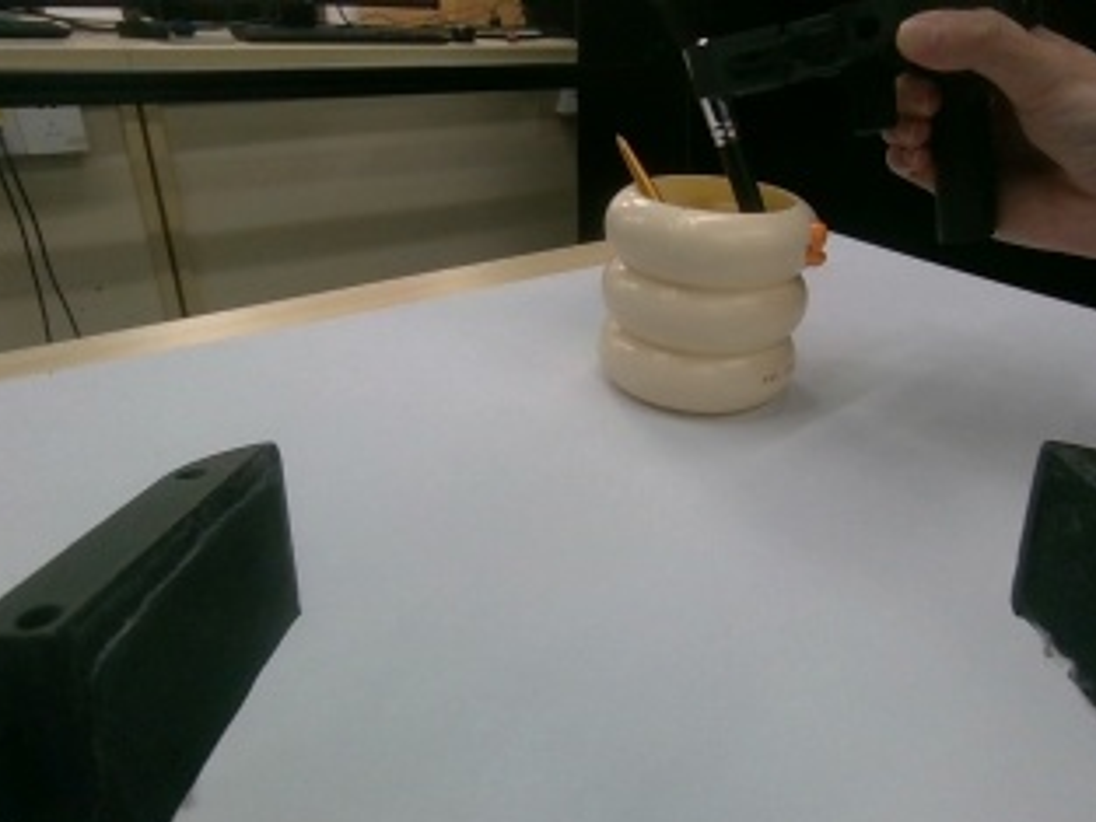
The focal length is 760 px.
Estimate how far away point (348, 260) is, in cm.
167.5
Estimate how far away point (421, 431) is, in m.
0.349
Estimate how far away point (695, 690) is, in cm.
22.6
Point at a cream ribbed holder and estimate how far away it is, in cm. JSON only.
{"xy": [702, 295], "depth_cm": 34.4}
